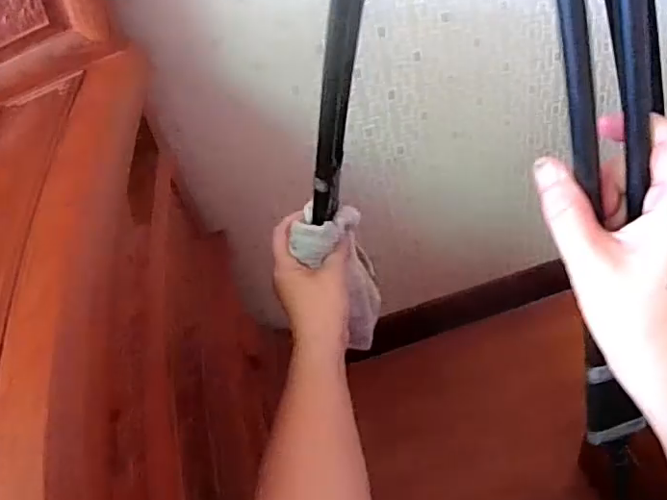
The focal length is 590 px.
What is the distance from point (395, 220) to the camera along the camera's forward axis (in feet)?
2.830

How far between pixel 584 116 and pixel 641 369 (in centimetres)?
11.4

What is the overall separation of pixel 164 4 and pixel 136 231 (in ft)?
0.862

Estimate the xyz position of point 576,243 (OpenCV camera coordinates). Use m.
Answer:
(0.103, -0.003, 0.237)

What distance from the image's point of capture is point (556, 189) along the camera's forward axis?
24.3 cm

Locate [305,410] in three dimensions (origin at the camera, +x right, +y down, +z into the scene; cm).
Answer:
(-2.2, 10.7, 39.1)

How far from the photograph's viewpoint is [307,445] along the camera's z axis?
1.191 ft

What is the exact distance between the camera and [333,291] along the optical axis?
1.572 ft

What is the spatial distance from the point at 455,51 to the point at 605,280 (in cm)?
51.8

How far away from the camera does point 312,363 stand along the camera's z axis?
1.390 feet

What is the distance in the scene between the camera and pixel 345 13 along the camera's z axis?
0.339m

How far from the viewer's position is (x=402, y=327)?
38.68 inches

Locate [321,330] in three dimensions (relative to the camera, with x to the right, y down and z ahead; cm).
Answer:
(-1.0, 6.0, 44.8)

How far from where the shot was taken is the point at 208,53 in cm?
63.2

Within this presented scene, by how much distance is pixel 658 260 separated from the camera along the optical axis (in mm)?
216
